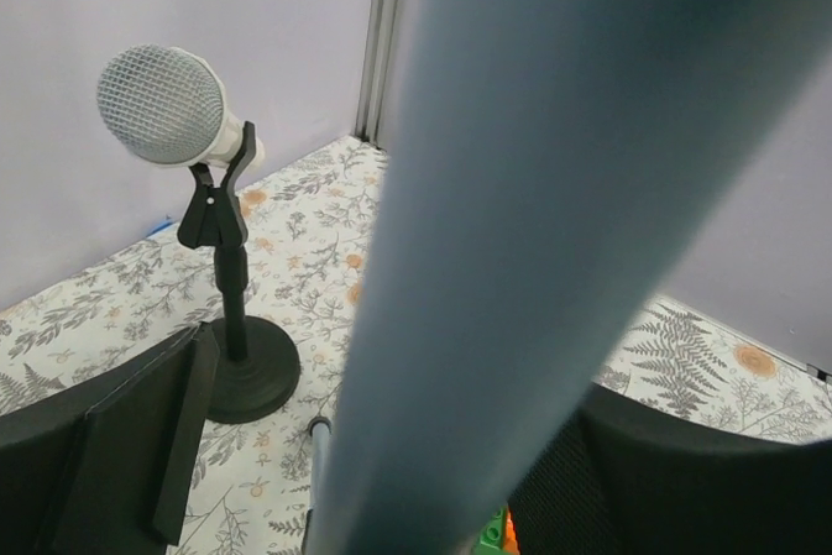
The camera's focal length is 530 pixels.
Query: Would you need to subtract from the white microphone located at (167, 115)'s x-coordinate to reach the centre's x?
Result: no
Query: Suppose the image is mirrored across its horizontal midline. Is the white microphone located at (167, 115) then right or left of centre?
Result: left
